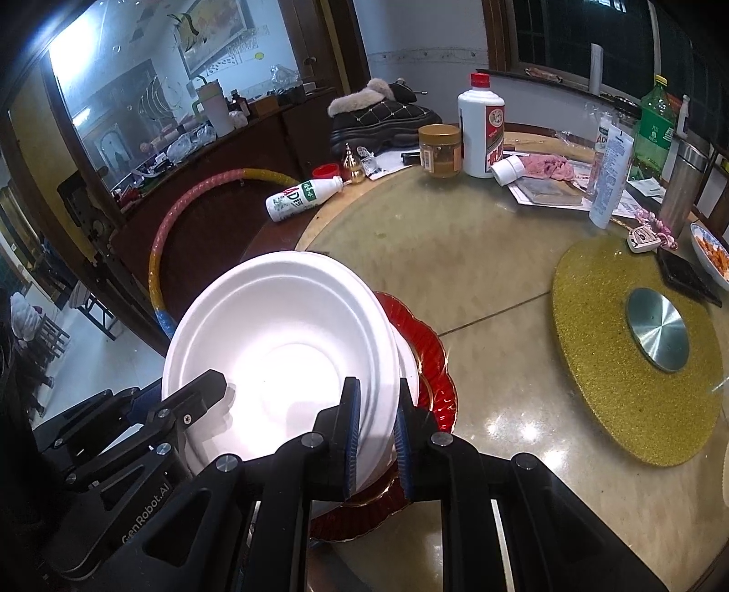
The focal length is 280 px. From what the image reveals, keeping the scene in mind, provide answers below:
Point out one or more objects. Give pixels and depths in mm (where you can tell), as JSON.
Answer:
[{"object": "bowl", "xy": [277, 346], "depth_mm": 167}, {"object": "metal disc", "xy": [656, 337]}, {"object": "red scalloped plate", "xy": [424, 346], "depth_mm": 193}]

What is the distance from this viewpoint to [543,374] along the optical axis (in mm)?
240

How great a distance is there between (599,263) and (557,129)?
1.374 m

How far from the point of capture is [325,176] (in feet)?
1.558

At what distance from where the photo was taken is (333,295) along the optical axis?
137mm

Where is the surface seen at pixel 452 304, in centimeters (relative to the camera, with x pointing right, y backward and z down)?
(9.1, -30.7, -1.0)

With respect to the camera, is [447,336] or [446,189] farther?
[446,189]

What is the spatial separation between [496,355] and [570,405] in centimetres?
9.6

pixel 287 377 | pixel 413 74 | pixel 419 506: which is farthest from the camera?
pixel 413 74

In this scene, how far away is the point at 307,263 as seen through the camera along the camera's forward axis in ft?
0.450

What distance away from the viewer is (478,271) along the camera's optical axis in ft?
1.080

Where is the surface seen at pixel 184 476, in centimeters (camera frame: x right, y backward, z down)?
(-7.0, -7.4, 6.1)

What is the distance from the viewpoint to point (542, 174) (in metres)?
0.373

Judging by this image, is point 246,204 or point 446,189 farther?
point 246,204

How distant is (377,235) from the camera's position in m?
0.398

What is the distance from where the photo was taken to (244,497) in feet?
0.202

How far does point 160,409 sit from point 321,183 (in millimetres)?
454

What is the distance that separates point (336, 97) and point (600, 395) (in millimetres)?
1634
